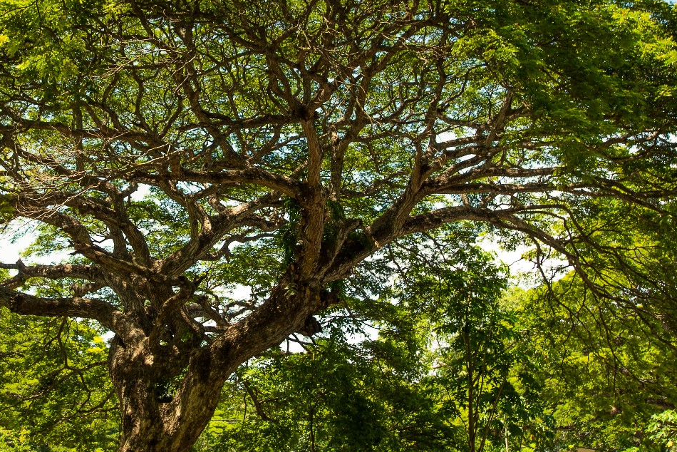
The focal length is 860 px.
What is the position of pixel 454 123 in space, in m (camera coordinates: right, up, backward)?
(1.85, 1.69, -14.42)

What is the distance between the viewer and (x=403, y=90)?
1424 centimetres

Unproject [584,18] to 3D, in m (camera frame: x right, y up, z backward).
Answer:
(2.87, 2.47, -10.57)

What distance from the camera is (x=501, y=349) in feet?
65.7

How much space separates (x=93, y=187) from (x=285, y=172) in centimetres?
414

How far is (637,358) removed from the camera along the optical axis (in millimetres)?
18627

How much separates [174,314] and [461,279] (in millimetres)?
6633

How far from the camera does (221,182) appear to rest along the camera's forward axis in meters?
13.6

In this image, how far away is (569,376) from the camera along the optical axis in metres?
24.5

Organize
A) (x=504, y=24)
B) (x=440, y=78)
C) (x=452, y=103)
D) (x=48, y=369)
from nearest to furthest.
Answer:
1. (x=504, y=24)
2. (x=440, y=78)
3. (x=452, y=103)
4. (x=48, y=369)

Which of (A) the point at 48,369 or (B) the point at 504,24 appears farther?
(A) the point at 48,369

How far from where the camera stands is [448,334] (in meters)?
20.3

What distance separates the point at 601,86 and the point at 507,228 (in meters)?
7.38

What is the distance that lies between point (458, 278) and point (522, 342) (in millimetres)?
2433

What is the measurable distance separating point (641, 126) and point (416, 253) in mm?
8086

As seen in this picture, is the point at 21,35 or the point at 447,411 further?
the point at 447,411

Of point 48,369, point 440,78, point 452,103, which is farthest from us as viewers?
point 48,369

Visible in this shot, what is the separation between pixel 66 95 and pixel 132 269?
3.95 metres

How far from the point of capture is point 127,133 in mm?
12691

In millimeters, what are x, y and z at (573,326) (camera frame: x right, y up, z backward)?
(4729, -2016, -18964)

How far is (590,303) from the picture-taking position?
63.4 feet

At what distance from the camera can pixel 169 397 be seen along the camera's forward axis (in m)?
16.9

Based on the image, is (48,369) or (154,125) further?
(48,369)
